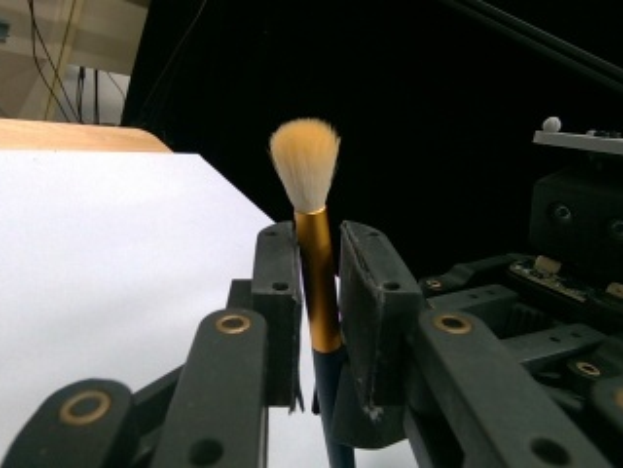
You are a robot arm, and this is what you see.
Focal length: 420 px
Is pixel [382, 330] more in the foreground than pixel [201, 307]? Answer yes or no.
Yes

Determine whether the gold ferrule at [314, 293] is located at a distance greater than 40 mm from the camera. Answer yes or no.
Yes

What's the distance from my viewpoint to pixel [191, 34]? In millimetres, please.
1270 mm

